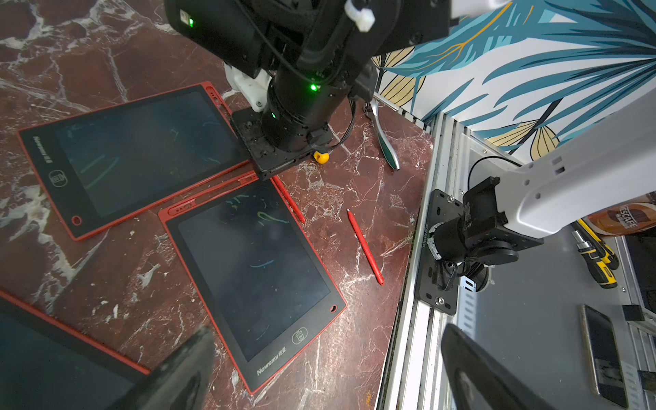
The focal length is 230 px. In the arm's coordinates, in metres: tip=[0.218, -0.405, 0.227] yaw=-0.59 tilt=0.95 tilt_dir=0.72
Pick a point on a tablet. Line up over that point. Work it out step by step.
Tablet: pixel (117, 158)
Where the gripper would land: (269, 323)
Gap right in the picture ≈ -0.202 m
Gap up in the picture ≈ 0.173 m
Picture right, in the arm's axes = (cos(yaw), sin(yaw)) = (cos(-0.59), sin(-0.59)) = (0.831, -0.556)
Picture up, in the arm's axes = (-sin(yaw), cos(yaw)) = (0.556, 0.831)
Move = gap right × picture right + gap up × picture up = -0.202 × (0.831, -0.556) + 0.173 × (0.556, 0.831) = (-0.072, 0.256) m
Target = tip + move = (0.218, -0.405) + (-0.072, 0.256) = (0.146, -0.149) m
Length of the move = √((-0.072)² + 0.256²) = 0.266 m
Lined up before the move (within 0.02 m)? 0.266 ≥ 0.02, so no
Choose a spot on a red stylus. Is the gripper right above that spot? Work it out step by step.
Red stylus: pixel (352, 217)
Where the gripper would land: (269, 323)
Gap right in the picture ≈ 0.114 m
Gap up in the picture ≈ 0.141 m
Picture right, in the arm's axes = (cos(yaw), sin(yaw)) = (cos(-0.59), sin(-0.59)) = (0.831, -0.556)
Picture up, in the arm's axes = (-sin(yaw), cos(yaw)) = (0.556, 0.831)
Move = gap right × picture right + gap up × picture up = 0.114 × (0.831, -0.556) + 0.141 × (0.556, 0.831) = (0.173, 0.054) m
Target = tip + move = (0.218, -0.405) + (0.173, 0.054) = (0.391, -0.351) m
Length of the move = √(0.173² + 0.054²) = 0.181 m
Lined up (within 0.02 m)? 0.181 ≥ 0.02, so no
